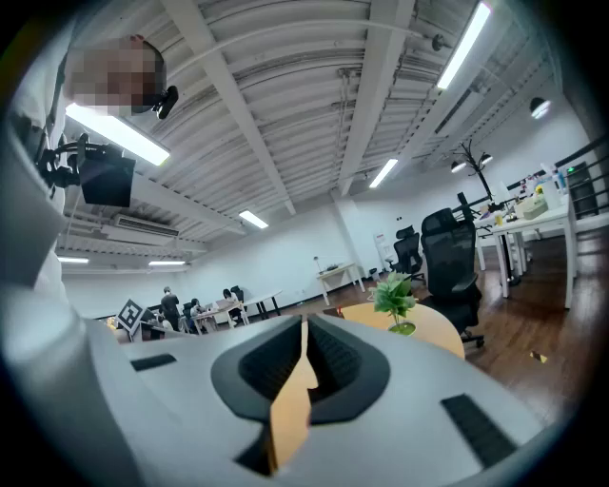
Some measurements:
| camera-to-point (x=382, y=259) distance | 3.97 m |
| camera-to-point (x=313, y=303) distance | 3.77 m |
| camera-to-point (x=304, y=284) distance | 4.21 m |
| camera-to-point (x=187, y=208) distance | 2.17 m |
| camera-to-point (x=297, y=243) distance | 4.36 m |
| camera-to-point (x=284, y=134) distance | 1.83 m |
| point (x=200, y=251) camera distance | 4.15 m |
